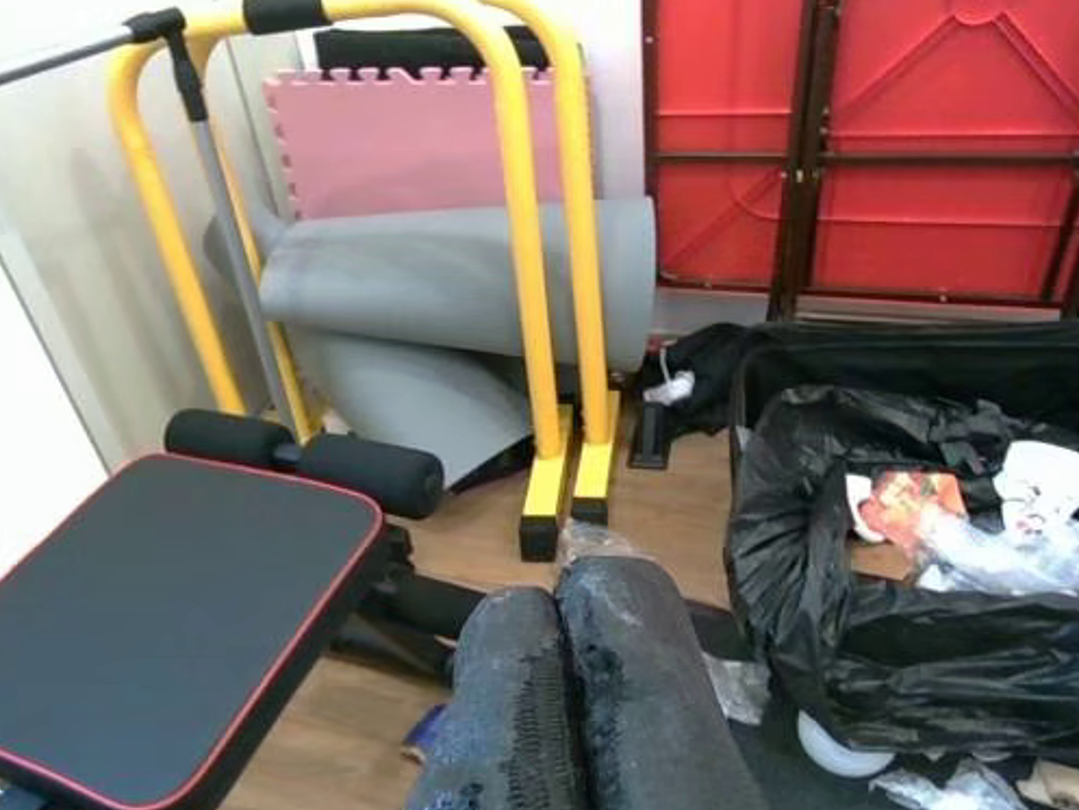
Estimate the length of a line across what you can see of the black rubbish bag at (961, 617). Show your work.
Actual size ≈ 40.0 cm
Endpoints: (947, 748), (986, 405)
Apparent size = √((986 − 947)² + (748 − 405)²) = 345 px
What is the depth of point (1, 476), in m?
1.013
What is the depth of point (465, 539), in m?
1.282
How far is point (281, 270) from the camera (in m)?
1.226
